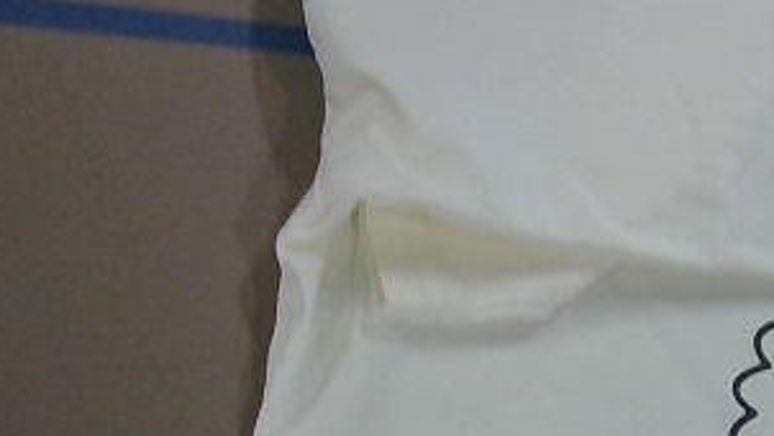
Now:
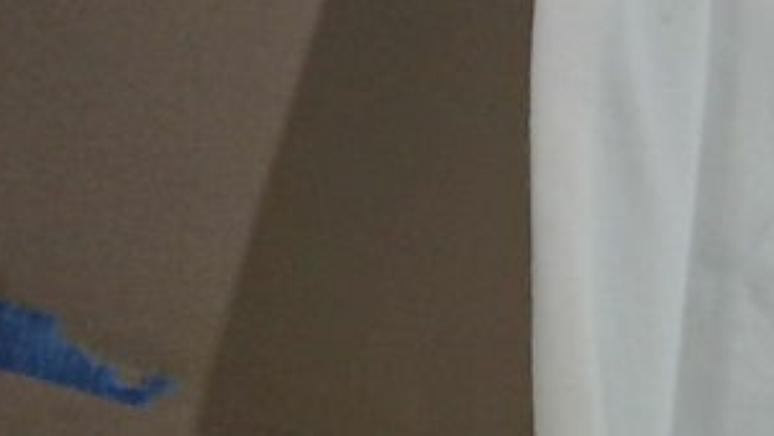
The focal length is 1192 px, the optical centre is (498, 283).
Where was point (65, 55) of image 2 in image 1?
out of view
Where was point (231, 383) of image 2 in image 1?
out of view
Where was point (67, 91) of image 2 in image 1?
out of view
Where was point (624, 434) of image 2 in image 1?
out of view
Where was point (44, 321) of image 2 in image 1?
out of view
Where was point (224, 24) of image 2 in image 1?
out of view
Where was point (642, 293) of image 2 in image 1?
out of view
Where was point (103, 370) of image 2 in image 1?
out of view
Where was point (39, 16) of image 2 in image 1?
out of view
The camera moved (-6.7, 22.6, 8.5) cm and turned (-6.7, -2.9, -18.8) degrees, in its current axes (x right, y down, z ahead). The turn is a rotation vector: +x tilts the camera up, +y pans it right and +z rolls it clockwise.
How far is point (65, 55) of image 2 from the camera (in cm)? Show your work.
In image 1: out of view, so can't triangulate
Depth ≈ 19.3 cm
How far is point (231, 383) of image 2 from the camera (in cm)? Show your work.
In image 1: out of view, so can't triangulate
Depth ≈ 19.8 cm
